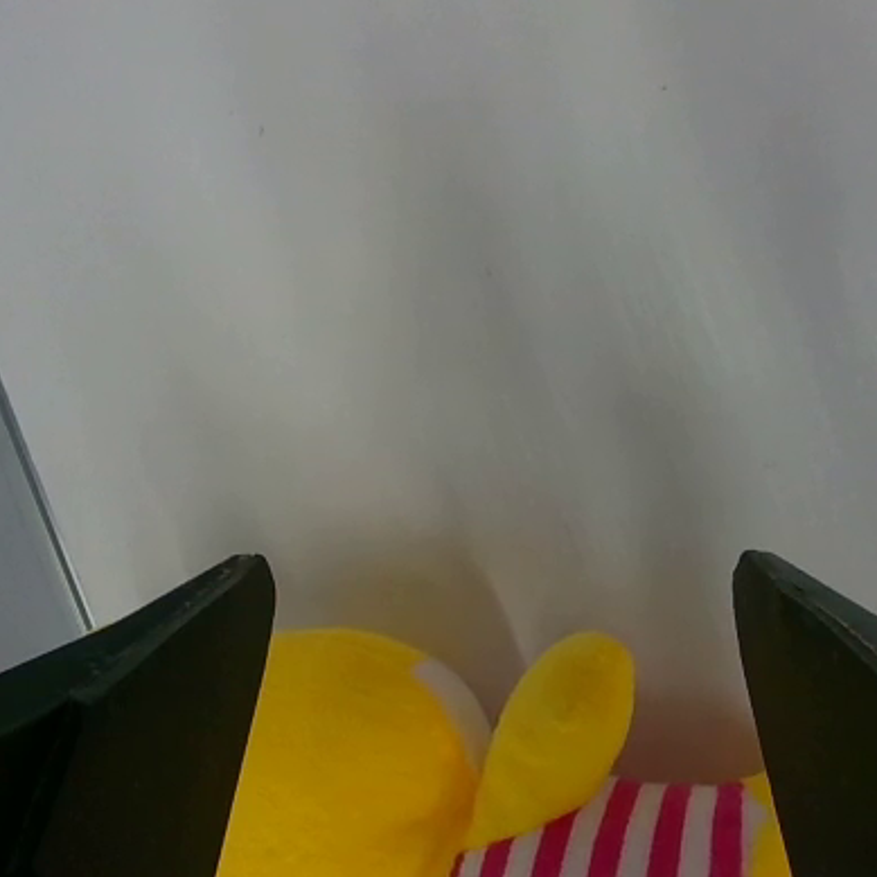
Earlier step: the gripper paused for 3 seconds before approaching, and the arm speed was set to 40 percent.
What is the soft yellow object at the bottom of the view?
A plush toy
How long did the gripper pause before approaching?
The gripper paused for 3 seconds.
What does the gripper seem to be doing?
Reaching to pick up a soft toy
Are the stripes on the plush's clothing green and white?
No, the stripes are pinkish-red and white.
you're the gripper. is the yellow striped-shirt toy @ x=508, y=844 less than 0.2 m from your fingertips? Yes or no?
Yes.
